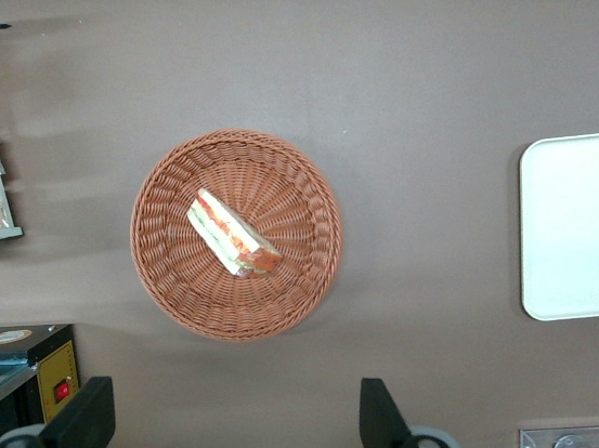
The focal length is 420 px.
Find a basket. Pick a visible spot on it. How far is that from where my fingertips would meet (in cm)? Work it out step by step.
Where the fingertips would meet: pixel (240, 384), depth ≈ 16.3 cm
Basket: pixel (252, 169), depth ≈ 60.1 cm
Forward = object depth - fingertip depth = 60.1 - 16.3 = 43.8 cm
Right of the fingertips ≈ -1.5 cm
Down from the fingertips ≈ -16.8 cm
Total distance = sqrt(forward^2 + right^2 + down^2) = sqrt(43.8^2 + (-1.5)^2 + (-16.8)^2) = 46.9 cm
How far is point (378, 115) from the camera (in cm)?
59.5
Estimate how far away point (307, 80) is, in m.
0.592
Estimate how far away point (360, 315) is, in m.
0.639
